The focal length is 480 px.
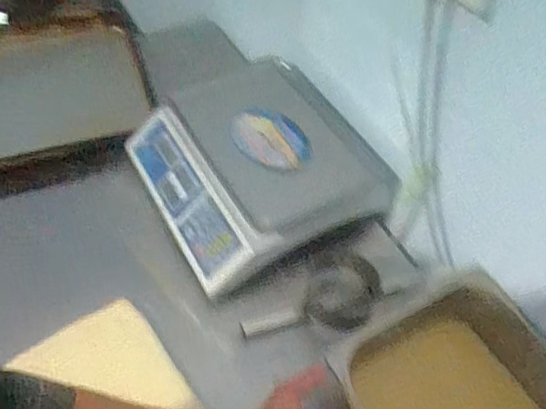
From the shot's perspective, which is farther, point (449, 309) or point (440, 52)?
point (449, 309)

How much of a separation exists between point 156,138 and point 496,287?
569mm

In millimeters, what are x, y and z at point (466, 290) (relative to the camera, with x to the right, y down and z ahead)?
(262, 117, 653)

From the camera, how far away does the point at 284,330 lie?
0.785 meters

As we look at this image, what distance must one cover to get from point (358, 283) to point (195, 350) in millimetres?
289

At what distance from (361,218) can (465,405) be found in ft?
0.965

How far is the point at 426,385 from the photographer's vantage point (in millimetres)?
675

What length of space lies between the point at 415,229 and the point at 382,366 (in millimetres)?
216

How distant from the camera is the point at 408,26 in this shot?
1.975 feet

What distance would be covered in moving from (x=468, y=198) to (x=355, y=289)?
221mm

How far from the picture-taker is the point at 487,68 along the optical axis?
0.577 m

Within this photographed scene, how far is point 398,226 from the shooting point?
77.0 cm

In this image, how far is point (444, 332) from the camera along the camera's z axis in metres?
0.670

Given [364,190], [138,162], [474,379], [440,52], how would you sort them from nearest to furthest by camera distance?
[440,52] → [474,379] → [364,190] → [138,162]

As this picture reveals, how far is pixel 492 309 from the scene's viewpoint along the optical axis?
642mm

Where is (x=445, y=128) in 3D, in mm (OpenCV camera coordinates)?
(237, -105, 663)

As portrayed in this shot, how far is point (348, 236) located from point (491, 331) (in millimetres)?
237

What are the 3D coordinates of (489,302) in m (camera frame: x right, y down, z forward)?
(0.288, 0.130, 0.643)

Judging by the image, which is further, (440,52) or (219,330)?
(219,330)

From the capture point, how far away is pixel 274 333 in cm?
78.6

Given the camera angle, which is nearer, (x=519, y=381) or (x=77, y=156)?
(x=519, y=381)

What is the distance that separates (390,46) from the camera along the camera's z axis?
2.110 ft

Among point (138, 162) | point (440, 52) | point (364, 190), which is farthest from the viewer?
point (138, 162)
